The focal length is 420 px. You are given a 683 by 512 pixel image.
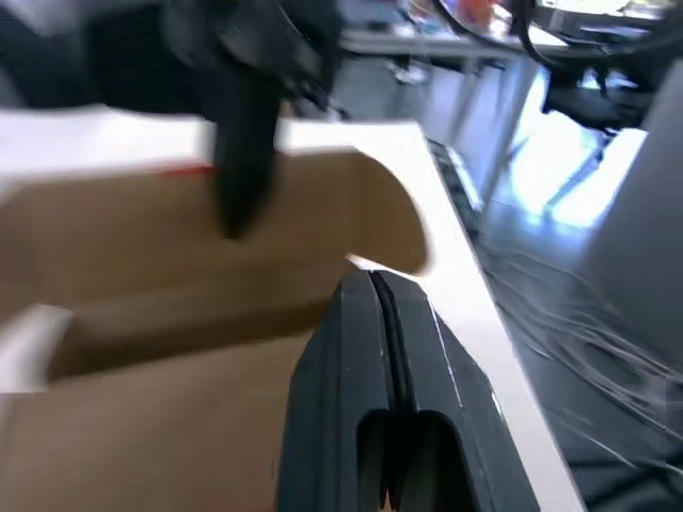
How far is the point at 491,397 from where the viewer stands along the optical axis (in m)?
0.061

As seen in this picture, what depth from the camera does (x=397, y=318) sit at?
71 millimetres

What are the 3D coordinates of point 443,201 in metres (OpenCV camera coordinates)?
(0.111, -0.062, 0.458)

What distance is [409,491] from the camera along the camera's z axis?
2.46 inches

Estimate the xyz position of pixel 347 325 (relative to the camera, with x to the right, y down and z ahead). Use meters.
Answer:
(0.001, 0.011, 0.068)

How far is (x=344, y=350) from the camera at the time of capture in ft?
0.210

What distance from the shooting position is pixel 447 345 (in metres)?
0.067

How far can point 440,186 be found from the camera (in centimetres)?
48.6

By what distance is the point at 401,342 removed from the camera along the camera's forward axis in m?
0.067

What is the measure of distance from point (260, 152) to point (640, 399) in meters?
1.137

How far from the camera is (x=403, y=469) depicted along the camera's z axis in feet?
0.203

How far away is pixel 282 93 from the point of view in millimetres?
158

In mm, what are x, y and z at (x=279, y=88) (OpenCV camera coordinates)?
(-23, -63, 155)

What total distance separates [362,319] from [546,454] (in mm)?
233
